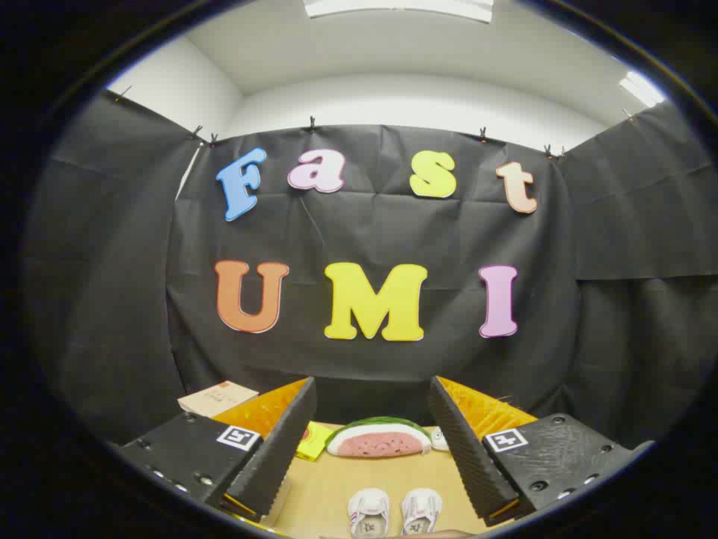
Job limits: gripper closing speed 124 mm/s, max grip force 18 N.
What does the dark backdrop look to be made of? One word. Fabric
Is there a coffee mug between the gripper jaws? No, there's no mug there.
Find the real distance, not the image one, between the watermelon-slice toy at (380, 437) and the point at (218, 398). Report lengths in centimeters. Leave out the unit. 54.8
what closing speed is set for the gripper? The gripper closing speed is set to 124 mm/s.
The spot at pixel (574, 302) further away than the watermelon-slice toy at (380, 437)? yes
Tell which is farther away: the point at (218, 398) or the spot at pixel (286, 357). spot at pixel (286, 357)
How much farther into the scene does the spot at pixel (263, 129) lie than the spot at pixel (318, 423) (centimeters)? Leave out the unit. 38.8
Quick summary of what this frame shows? A fisheye view of a two-jaw gripper over a tan surface with small white shoes and a watermelon-slice item, facing a black curtain with colourful letters on it.
